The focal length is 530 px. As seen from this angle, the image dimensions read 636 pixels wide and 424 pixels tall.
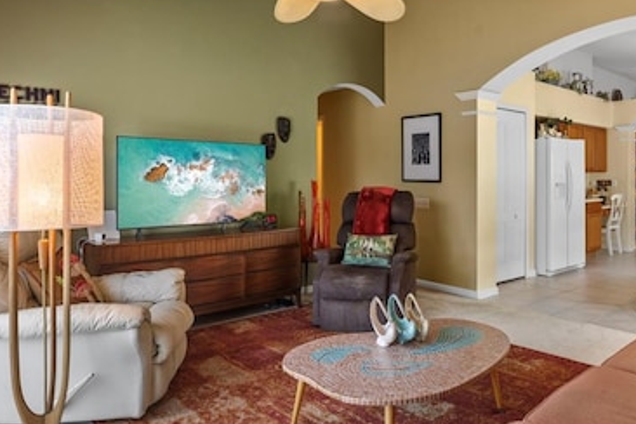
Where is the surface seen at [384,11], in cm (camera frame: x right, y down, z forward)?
(39, -116, 300)

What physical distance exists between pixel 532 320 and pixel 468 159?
5.33ft

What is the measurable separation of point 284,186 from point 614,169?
553cm

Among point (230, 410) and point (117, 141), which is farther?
point (117, 141)

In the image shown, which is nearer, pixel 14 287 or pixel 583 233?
pixel 14 287

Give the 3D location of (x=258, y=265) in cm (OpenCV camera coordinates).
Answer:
(-48, 44, 471)

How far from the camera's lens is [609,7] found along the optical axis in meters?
3.82

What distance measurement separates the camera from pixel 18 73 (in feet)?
13.7

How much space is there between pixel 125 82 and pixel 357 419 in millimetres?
3336

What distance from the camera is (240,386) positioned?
3.13m

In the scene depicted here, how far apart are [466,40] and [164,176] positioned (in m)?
2.99

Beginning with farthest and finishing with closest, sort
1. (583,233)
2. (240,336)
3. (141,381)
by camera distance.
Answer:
(583,233)
(240,336)
(141,381)

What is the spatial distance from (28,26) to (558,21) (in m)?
4.10

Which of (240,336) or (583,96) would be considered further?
(583,96)

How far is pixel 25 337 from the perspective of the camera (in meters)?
2.65

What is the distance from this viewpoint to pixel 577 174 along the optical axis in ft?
20.8

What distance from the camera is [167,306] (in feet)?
10.6

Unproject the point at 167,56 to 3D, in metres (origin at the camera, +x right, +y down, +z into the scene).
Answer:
(-1.26, -1.35, 4.76)

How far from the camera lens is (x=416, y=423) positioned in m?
2.55

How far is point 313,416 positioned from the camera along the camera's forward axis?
2690 mm

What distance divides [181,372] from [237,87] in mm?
2726

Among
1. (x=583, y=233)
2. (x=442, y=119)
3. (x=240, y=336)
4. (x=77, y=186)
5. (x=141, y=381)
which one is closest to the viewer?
(x=77, y=186)

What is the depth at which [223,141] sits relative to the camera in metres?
4.96
